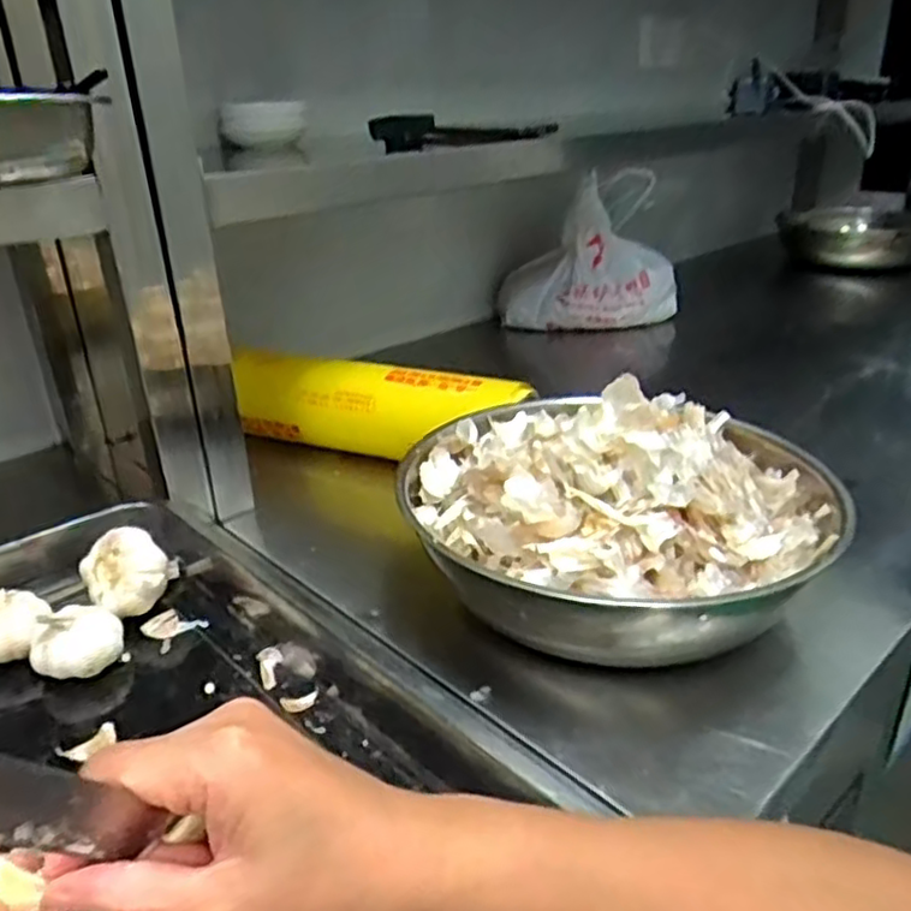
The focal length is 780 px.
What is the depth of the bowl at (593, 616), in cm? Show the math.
Endpoints: (396, 479), (846, 549)
Physical size ≈ 33.7 cm
Apparent size = √((846 - 396)² + (549 - 479)²) = 455 px
Depth = focal length × physical size / apparent size = 780 × 33.7 / 455 = 57.8 cm
